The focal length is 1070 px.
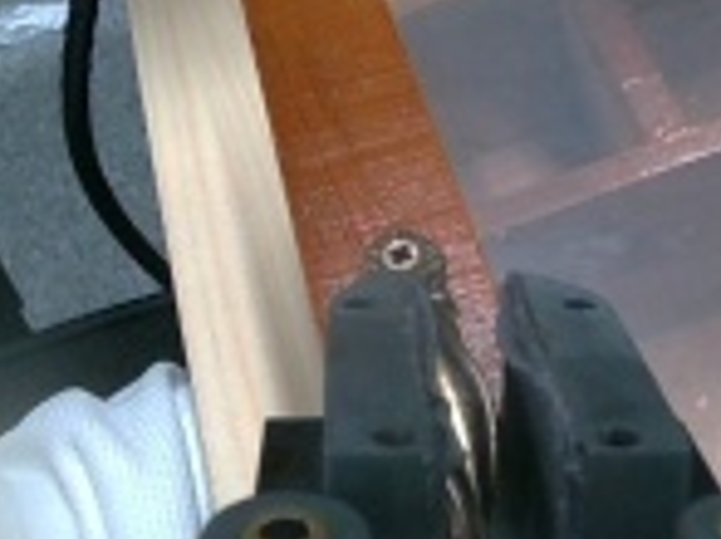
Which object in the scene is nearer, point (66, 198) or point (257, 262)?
point (257, 262)

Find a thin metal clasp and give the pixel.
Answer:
(458,423)

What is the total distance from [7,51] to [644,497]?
1.79m

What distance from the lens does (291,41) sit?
197mm

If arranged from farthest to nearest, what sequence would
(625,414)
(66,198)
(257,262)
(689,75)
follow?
(66,198) > (257,262) > (689,75) > (625,414)

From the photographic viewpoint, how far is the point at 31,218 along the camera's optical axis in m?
1.47

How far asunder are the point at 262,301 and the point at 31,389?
0.22 meters

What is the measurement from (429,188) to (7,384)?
0.33 metres

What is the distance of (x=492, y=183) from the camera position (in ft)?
0.61

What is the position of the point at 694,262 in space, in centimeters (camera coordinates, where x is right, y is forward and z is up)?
(5.5, 17.6, 0.1)

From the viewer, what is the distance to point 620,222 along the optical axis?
0.596 feet

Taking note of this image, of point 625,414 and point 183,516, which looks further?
point 183,516

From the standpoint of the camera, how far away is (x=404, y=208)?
17.1cm

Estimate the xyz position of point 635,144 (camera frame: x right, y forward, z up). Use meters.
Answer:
(0.049, 0.190, 0.022)

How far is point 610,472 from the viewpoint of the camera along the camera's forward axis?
0.08 m

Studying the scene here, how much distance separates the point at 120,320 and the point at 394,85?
0.29 metres

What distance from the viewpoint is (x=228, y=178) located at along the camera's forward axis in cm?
29.1

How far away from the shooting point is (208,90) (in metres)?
0.32
